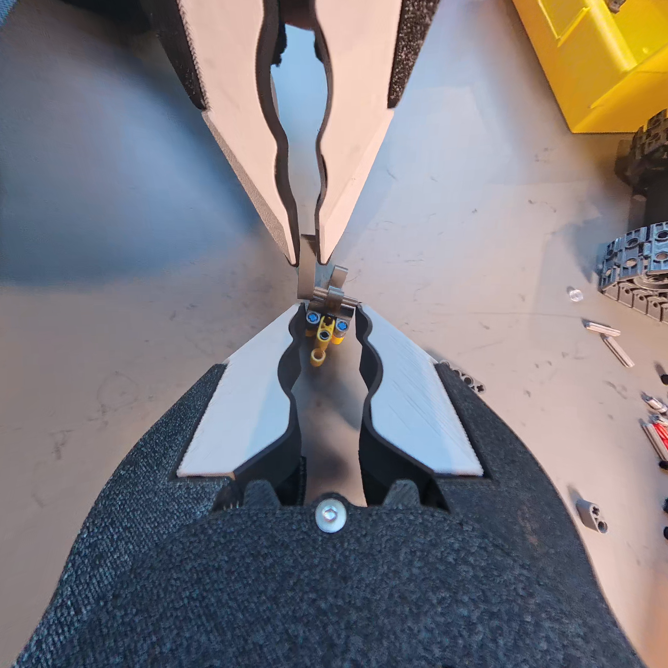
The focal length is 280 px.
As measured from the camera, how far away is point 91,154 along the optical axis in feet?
0.531

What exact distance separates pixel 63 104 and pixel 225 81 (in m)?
0.158

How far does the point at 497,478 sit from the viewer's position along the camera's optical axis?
6.2 centimetres

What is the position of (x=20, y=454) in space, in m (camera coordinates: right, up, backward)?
(-0.138, -0.053, -0.124)

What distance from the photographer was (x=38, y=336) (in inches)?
5.34

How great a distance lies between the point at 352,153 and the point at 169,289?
0.380 ft

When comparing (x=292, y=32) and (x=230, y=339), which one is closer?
(x=230, y=339)

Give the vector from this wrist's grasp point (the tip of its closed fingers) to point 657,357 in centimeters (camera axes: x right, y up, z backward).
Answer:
(22.7, -3.1, -4.5)

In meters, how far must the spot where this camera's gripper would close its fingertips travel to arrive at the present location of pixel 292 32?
0.223

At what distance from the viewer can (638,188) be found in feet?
0.767

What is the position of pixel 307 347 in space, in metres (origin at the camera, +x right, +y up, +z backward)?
(-0.015, -0.007, -0.157)

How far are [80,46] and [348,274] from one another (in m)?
0.222

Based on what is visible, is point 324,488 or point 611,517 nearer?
point 324,488

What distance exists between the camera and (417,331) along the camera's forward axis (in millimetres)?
171

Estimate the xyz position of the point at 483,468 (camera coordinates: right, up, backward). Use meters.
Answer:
(0.034, -0.030, -0.063)

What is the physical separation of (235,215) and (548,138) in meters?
0.262

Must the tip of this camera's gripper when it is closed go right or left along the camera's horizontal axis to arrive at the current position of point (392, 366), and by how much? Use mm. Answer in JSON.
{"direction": "right", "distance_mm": 19}

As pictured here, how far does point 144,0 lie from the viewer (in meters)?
0.078

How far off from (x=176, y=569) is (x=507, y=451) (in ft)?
0.233

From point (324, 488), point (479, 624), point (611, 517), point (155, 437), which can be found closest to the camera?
point (479, 624)

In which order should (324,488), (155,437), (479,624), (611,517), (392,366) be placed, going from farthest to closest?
(611,517) > (324,488) > (392,366) > (155,437) > (479,624)

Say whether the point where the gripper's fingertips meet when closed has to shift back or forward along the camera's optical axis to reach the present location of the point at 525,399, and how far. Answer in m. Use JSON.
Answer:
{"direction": "forward", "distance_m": 0.020}

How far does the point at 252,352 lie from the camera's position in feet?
0.325

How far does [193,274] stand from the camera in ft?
0.511

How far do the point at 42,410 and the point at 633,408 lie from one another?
33.6 cm

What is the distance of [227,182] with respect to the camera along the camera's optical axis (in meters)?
0.173

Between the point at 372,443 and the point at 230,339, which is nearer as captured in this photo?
the point at 372,443
